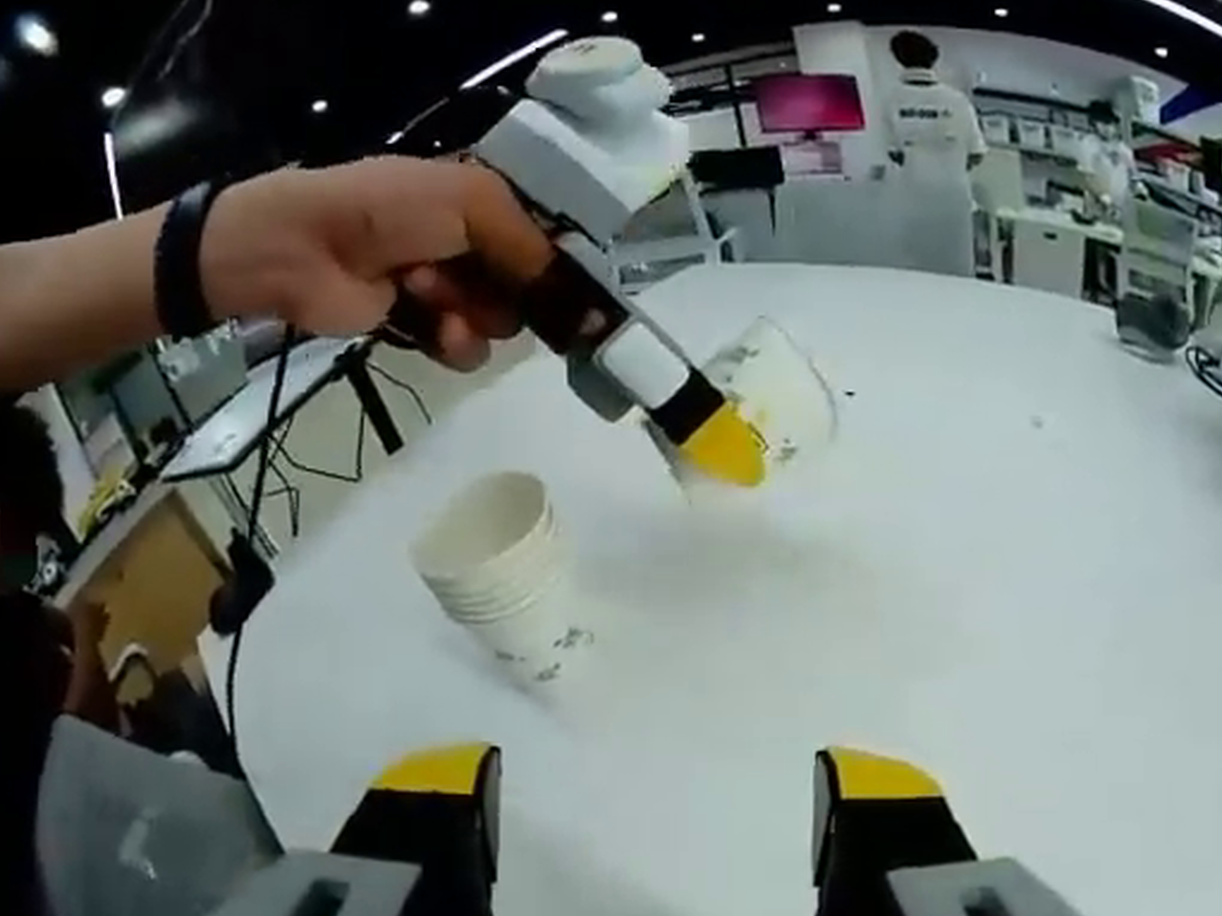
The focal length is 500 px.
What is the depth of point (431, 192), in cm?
12.0
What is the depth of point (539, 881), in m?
0.187
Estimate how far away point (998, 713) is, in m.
0.201
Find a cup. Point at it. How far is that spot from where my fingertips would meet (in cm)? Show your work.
Where the fingertips would meet: at (694, 713), depth: about 12.8 cm
Cup: at (503, 515), depth: about 25.0 cm
Forward = object depth - fingertip depth = 25.0 - 12.8 = 12.2 cm
Right of the fingertips: about -8.8 cm
Down from the fingertips: about -5.2 cm
Total distance = sqrt(forward^2 + right^2 + down^2) = sqrt(12.2^2 + (-8.8)^2 + (-5.2)^2) = 15.9 cm
